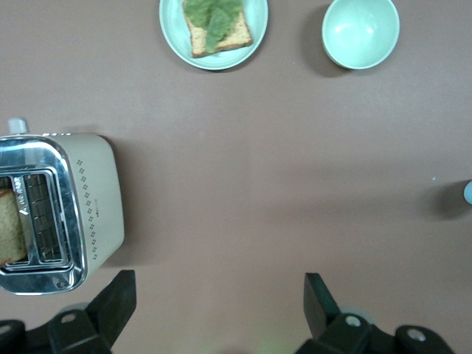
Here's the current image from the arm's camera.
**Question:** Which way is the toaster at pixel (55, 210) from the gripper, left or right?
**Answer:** left

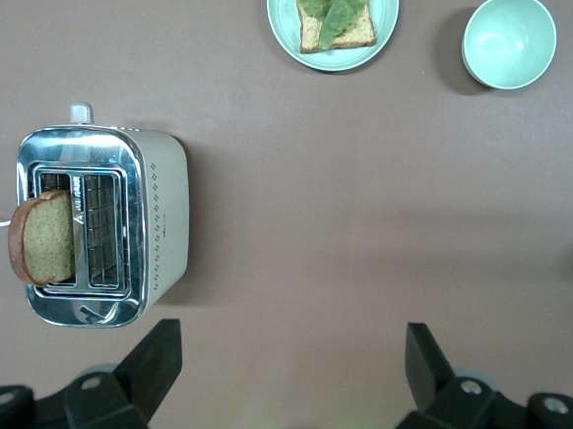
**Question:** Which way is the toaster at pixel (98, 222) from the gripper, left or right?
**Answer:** left

